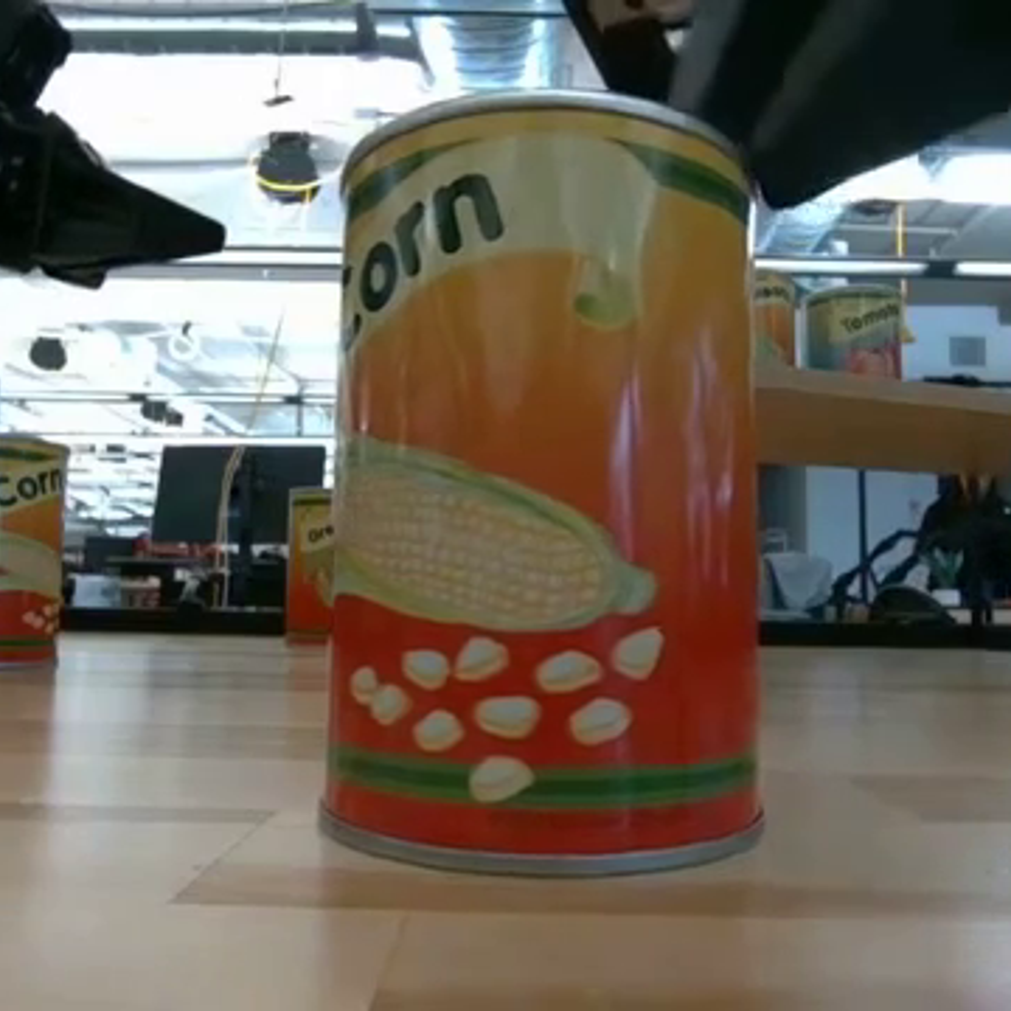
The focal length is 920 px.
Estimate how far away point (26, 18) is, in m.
0.375
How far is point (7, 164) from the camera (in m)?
0.367
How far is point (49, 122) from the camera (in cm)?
36.9
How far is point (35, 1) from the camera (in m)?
0.377
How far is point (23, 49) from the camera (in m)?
0.391
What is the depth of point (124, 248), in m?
0.398
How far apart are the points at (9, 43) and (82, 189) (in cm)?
6.2
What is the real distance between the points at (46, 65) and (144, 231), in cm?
9.5
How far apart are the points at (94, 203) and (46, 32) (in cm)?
8.0
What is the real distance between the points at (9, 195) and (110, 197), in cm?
4.0
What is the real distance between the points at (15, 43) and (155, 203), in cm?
8.2
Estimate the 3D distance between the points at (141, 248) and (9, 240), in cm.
7.2
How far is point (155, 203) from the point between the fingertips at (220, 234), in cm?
3.0
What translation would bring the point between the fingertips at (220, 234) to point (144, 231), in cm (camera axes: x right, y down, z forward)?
-2.8, 0.4, -1.6
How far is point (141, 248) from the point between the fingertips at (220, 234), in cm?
3.5
